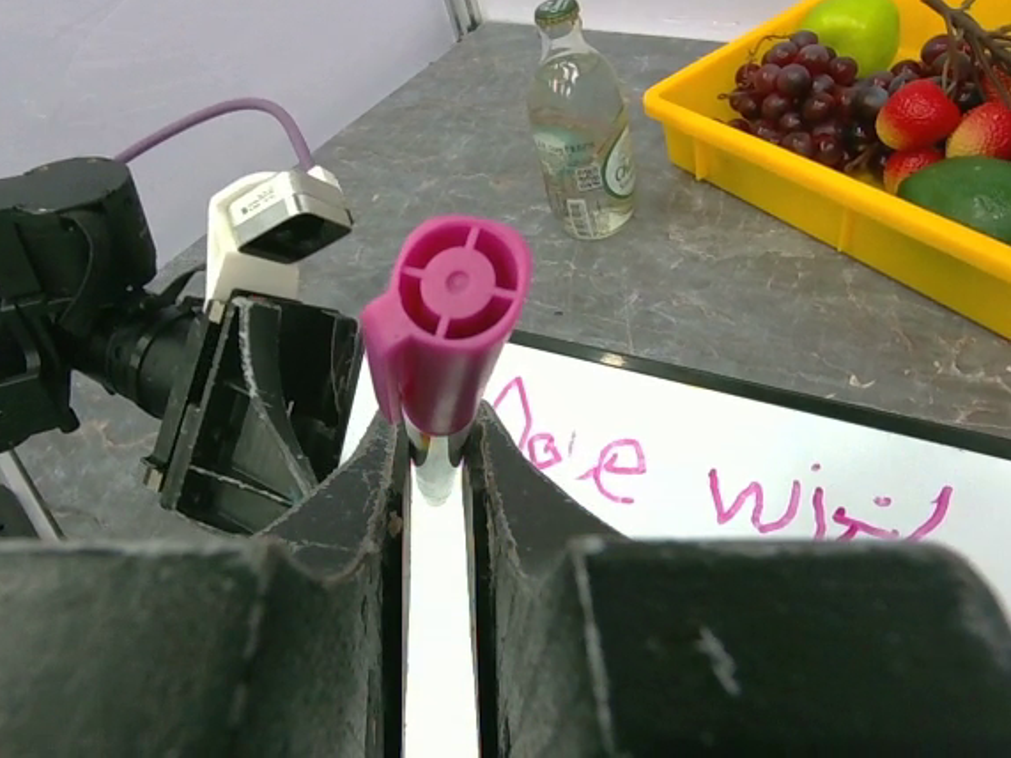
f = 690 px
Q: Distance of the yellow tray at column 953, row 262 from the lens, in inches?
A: 14.3
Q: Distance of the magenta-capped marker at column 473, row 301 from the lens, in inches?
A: 2.4
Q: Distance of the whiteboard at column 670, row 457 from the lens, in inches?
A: 9.2
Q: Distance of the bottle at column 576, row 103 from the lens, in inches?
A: 17.7
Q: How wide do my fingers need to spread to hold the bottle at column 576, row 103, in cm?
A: 6.4
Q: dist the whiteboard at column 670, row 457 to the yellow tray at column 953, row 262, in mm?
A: 246
